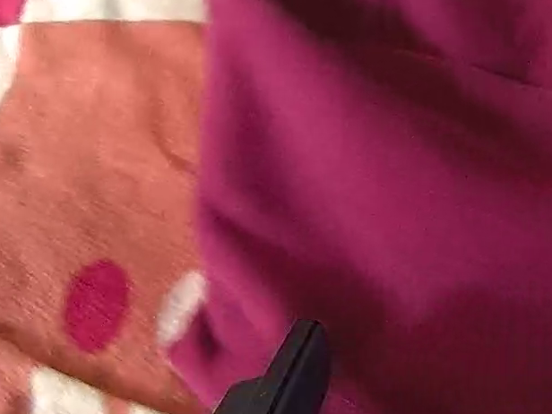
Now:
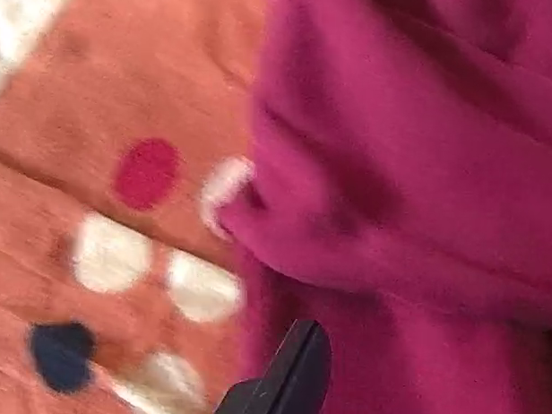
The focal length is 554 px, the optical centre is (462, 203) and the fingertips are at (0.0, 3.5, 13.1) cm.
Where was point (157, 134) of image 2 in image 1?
[104, 255]
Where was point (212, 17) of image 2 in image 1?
[154, 94]
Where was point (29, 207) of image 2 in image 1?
out of view
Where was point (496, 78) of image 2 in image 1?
[512, 111]
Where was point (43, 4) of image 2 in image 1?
out of view
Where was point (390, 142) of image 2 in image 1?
[368, 233]
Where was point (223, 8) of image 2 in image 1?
[165, 81]
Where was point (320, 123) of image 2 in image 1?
[272, 220]
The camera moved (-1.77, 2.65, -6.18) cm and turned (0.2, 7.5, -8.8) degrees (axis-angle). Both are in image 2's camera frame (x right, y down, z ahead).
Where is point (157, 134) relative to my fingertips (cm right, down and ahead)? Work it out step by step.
In image 1: (104, 255)
Lens distortion: too large to triangulate
Estimated depth ≈ 20.6 cm
Right of the camera ≈ -12.8 cm
Down from the camera ≈ -2.9 cm
From the fingertips = (right, down, depth) - fingertips = (-12.8, -2.9, 20.6) - (0.0, 3.5, 13.1) = (-12.8, -6.4, 7.5) cm
Is that point where the fingertips would close? no
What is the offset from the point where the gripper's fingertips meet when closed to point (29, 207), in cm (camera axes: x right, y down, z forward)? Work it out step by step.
In image 1: out of view, so can't triangulate
Estimated depth ≈ 16.7 cm
Right of the camera ≈ -16.9 cm
Down from the camera ≈ 0.2 cm
From the fingertips = (right, down, depth) - fingertips = (-16.9, 0.2, 16.7) - (0.0, 3.5, 13.1) = (-16.9, -3.3, 3.6) cm
Is that point where the fingertips would close? no
